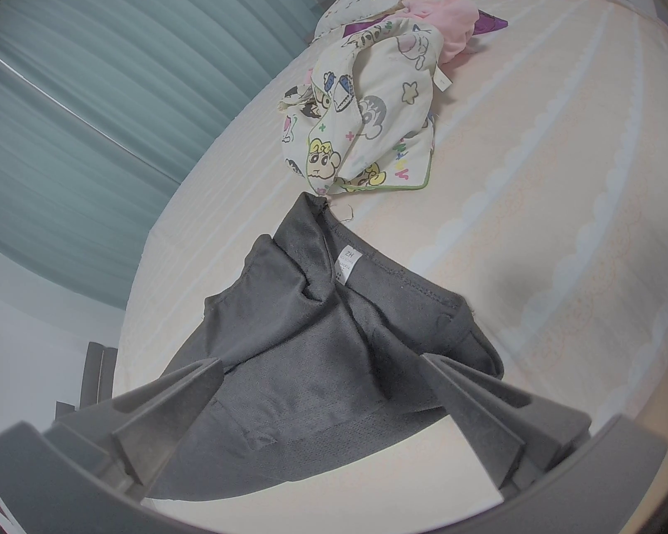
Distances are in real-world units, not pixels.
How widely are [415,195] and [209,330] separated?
0.273m

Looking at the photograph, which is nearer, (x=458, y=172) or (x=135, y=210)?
(x=458, y=172)

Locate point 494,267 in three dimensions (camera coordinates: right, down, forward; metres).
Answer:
(0.103, 0.001, 0.121)

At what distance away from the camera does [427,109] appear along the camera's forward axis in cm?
16.1

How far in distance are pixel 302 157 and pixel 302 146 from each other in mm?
14

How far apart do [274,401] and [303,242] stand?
0.148 metres

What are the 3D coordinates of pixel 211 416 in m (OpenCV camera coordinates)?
(-0.138, 0.177, 0.199)

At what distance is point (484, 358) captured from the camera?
0.102 m

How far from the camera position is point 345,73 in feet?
0.451

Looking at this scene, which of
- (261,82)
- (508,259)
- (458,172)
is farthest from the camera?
(261,82)

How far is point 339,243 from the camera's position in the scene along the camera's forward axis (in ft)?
0.631

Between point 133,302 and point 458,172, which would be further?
point 133,302

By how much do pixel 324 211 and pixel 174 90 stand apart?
1522 mm

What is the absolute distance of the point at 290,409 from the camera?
155 millimetres

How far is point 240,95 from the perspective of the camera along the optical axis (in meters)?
1.070

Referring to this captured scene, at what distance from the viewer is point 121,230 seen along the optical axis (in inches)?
47.82

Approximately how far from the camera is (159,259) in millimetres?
597

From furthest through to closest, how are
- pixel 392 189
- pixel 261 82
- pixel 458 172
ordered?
pixel 261 82 > pixel 392 189 > pixel 458 172

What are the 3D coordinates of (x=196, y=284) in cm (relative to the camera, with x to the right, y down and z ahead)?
(-24.3, 3.4, 33.8)

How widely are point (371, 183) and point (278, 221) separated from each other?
0.437ft

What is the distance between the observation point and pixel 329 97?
0.541 feet

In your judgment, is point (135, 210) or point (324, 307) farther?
point (135, 210)

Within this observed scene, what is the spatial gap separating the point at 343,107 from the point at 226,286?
0.257 m
